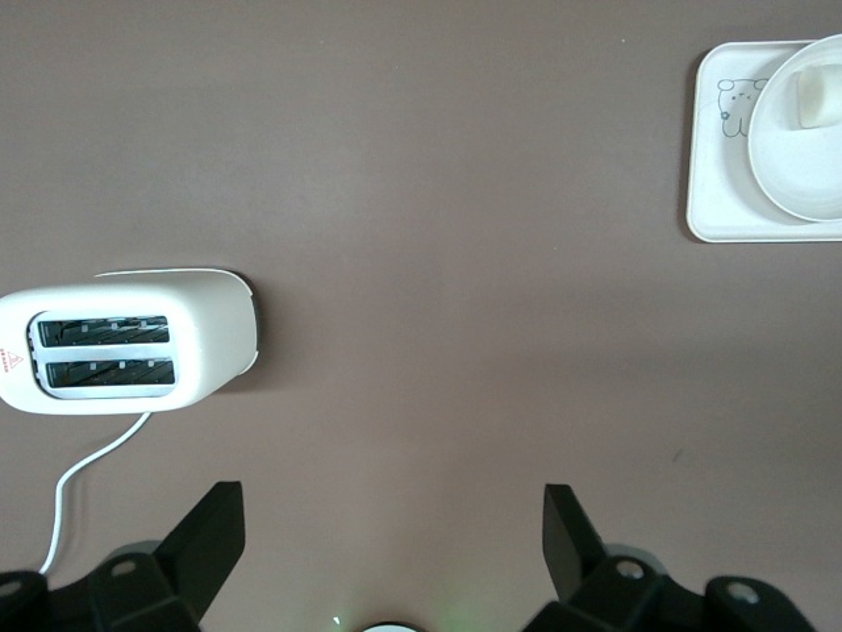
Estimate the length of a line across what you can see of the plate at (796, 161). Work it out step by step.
Real span ≈ 17.7 cm
Edge pixels: (794, 54), (794, 216)
Span in the image = 216 − 54 = 162 px
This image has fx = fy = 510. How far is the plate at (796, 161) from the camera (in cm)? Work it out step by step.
Depth = focal length × real span ÷ span in the image = 510 × 17.7 ÷ 162 = 55.7 cm
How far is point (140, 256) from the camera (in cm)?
62.8
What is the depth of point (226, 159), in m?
0.606
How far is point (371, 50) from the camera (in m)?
0.581
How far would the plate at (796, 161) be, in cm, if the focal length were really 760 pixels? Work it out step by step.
Depth = focal length × real span ÷ span in the image = 760 × 17.7 ÷ 162 = 83.0 cm
